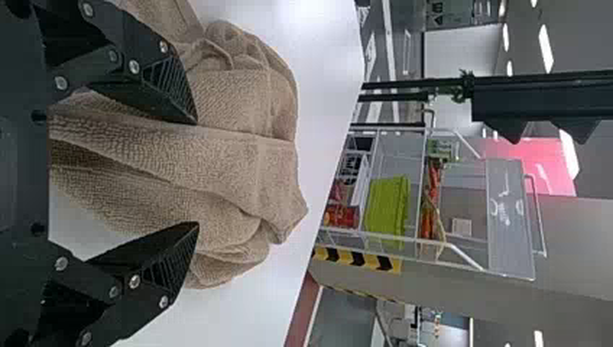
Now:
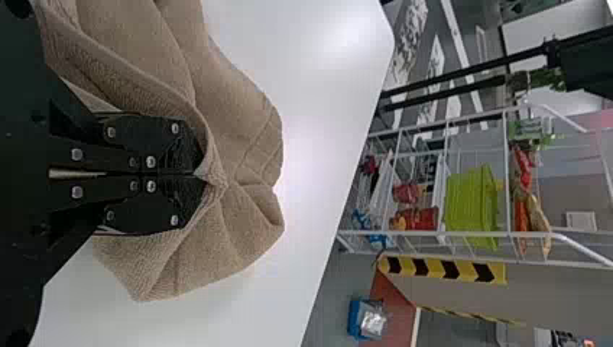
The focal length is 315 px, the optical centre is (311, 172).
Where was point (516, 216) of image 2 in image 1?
[422, 224]
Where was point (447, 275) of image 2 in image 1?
[354, 262]
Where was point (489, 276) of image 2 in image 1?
[388, 267]
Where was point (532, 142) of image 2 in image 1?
[442, 160]
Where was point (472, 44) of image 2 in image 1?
[399, 45]
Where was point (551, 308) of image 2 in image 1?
[428, 293]
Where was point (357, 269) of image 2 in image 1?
hidden
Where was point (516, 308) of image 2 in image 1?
[403, 292]
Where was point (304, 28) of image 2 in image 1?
[307, 73]
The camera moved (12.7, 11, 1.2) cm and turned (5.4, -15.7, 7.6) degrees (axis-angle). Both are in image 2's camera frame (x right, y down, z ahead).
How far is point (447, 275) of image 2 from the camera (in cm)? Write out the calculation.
Match in image 1: (354, 262)
Lens distortion: small
With the camera's turn undone = (354, 262) rotated by (-5.4, 15.7, -7.6) degrees = (466, 291)
Disparity in x = 466 − 447 = 19 px
Pixels from centre = 466 − 311 = 155 px
Depth = (focal length × move right − pixels from centre × move ahead) ÷ disparity = (315 × 12.7 − 155 × 1.2) ÷ 19 = (4000.5 − 186) ÷ 19 = 3814.5 ÷ 19 = 200.8 cm
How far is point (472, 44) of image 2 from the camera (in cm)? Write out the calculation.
Match in image 1: (399, 45)
Lens distortion: small
With the camera's turn undone = (399, 45) rotated by (-5.4, 15.7, -7.6) degrees = (479, 49)
Disparity in x = 479 − 472 = 7 px, too small to triangulate
Depth ≈ 616.8 cm
